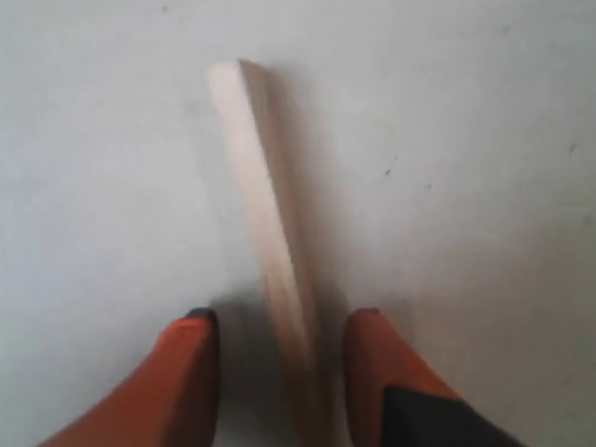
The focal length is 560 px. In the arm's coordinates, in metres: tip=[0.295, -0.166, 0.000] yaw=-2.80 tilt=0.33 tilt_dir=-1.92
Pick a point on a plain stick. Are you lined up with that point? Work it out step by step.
Plain stick: at (256, 202)
Where the gripper would land: (286, 350)
Error right in the picture ≈ -0.006 m
Error up in the picture ≈ 0.031 m
Picture right, in the arm's axes = (cos(yaw), sin(yaw)) = (cos(-2.80), sin(-2.80)) = (-0.942, -0.335)
Picture up, in the arm's axes = (-sin(yaw), cos(yaw)) = (0.335, -0.942)
Move = error right × picture right + error up × picture up = -0.006 × (-0.942, -0.335) + 0.031 × (0.335, -0.942) = (0.016, -0.027) m
Goal = tip + move = (0.295, -0.166) + (0.016, -0.027) = (0.311, -0.193) m
Length of the move = √(0.016² + (-0.027)²) = 0.031 m
Lined up (within 0.02 m)? 0.031 ≥ 0.02, so no
